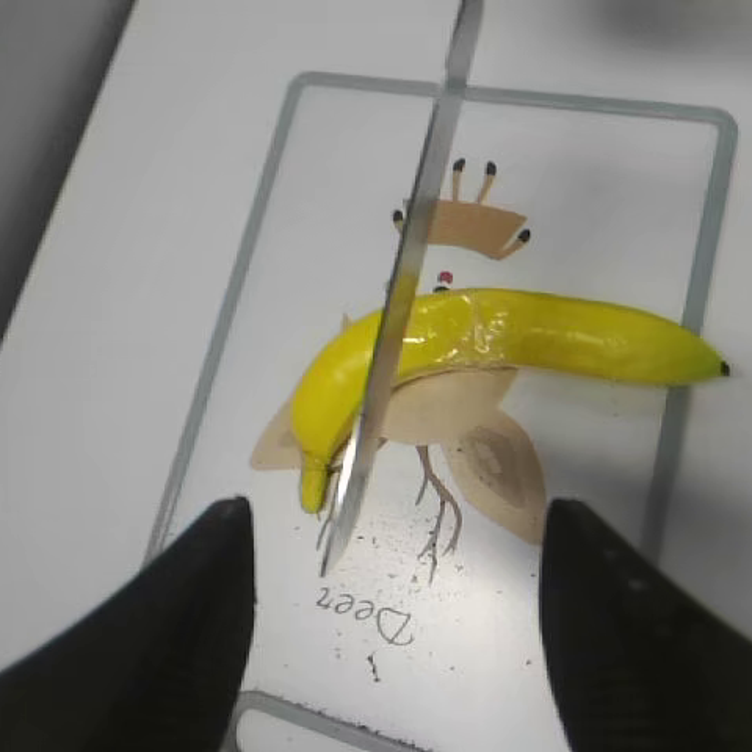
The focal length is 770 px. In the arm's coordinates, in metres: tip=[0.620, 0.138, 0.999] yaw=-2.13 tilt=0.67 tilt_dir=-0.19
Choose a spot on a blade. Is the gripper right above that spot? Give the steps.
Blade: pixel (354, 484)
Where the gripper would land: (529, 560)
Offset right in the image: about -0.075 m
Offset up in the image: about 0.031 m
Image right, in the arm's axes = (cos(yaw), sin(yaw)) = (cos(-2.13), sin(-2.13)) = (-0.531, -0.848)
Image up, in the arm's axes = (-sin(yaw), cos(yaw)) = (0.848, -0.531)
Move = offset right * image right + offset up * image up = -0.075 * (-0.531, -0.848) + 0.031 * (0.848, -0.531) = (0.066, 0.047) m
Goal = tip + move = (0.620, 0.138) + (0.066, 0.047) = (0.686, 0.185) m
Length of the move = sqrt(0.066^2 + 0.047^2) = 0.081 m
Lined up (within 0.02 m)? 0.081 >= 0.02, so no
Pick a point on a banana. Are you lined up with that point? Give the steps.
Banana: pixel (459, 328)
Where the gripper would land: (529, 560)
Offset right in the image: about -0.021 m
Offset up in the image: about 0.093 m
Image right, in the arm's axes = (cos(yaw), sin(yaw)) = (cos(-2.13), sin(-2.13)) = (-0.531, -0.848)
Image up, in the arm's axes = (-sin(yaw), cos(yaw)) = (0.848, -0.531)
Move = offset right * image right + offset up * image up = -0.021 * (-0.531, -0.848) + 0.093 * (0.848, -0.531) = (0.090, -0.032) m
Goal = tip + move = (0.620, 0.138) + (0.090, -0.032) = (0.710, 0.106) m
Length of the move = sqrt(0.090^2 + (-0.032)^2) = 0.096 m
Lined up (within 0.02 m)? 0.096 >= 0.02, so no
